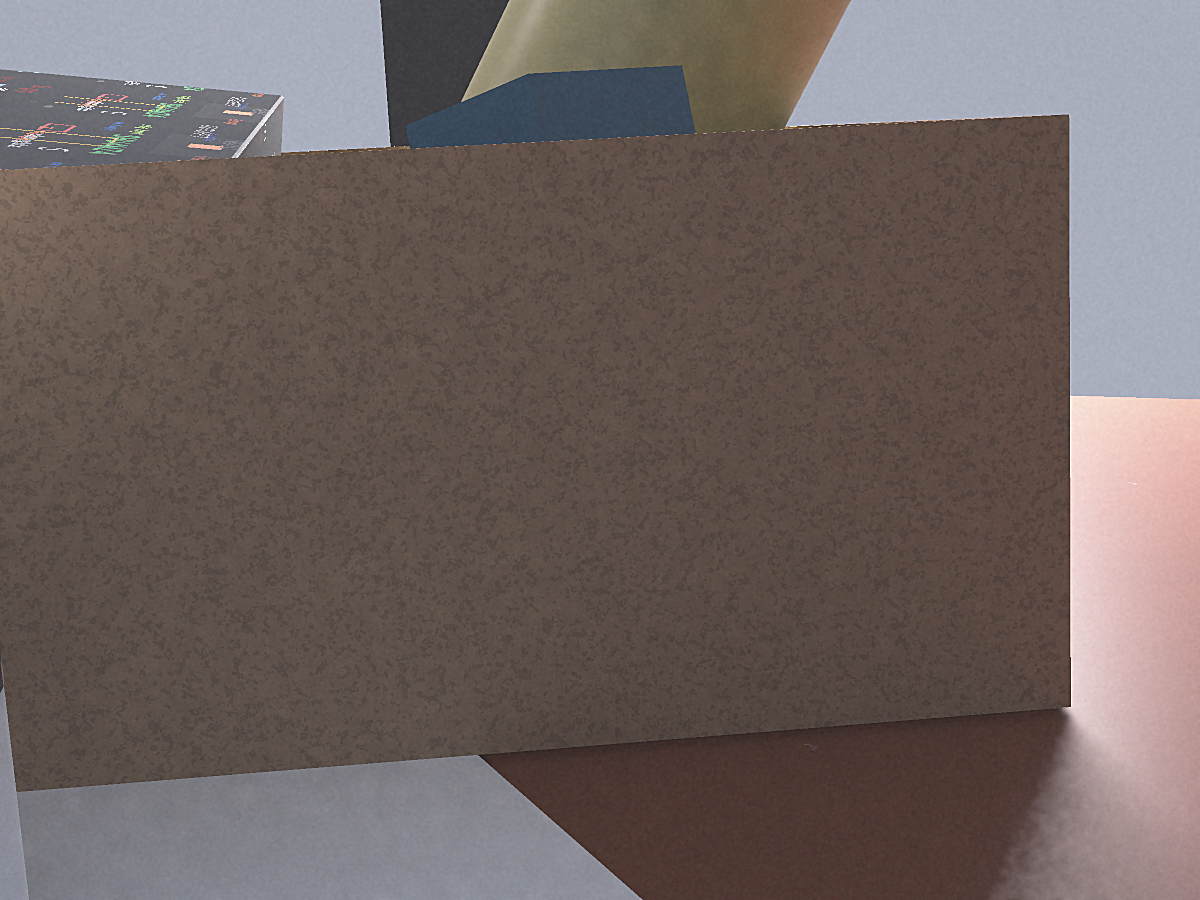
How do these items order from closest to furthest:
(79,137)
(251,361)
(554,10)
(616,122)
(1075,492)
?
1. (251,361)
2. (616,122)
3. (79,137)
4. (554,10)
5. (1075,492)

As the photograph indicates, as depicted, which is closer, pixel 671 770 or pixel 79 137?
pixel 671 770

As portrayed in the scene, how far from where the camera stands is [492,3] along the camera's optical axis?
3632mm

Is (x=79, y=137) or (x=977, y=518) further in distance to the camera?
(x=79, y=137)

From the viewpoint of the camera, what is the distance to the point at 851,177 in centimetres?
33.5

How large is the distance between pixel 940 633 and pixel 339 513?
4.85 inches

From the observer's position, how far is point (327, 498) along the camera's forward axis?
1.105 ft

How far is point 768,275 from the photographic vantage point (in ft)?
1.106

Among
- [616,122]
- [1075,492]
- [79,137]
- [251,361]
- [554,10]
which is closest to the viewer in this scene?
[251,361]

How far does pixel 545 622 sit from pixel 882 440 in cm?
7.6

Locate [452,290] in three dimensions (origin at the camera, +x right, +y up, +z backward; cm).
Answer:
(-2.8, 3.0, -33.2)

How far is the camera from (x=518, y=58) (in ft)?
1.614

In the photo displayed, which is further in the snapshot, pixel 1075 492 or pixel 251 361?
pixel 1075 492

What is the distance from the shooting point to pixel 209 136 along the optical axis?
0.453m

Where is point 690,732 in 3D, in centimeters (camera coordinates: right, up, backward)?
(1.8, -5.7, -35.2)

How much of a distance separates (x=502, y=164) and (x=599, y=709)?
0.109 metres

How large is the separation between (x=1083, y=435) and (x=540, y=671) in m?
0.372

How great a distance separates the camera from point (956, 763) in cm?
33.3

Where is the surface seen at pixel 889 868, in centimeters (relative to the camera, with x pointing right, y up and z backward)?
(4.8, -6.9, -28.8)

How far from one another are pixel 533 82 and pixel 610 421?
0.281 feet

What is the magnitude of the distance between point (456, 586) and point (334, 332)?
5.5 cm

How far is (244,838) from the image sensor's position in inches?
12.29

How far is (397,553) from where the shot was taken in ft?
1.115
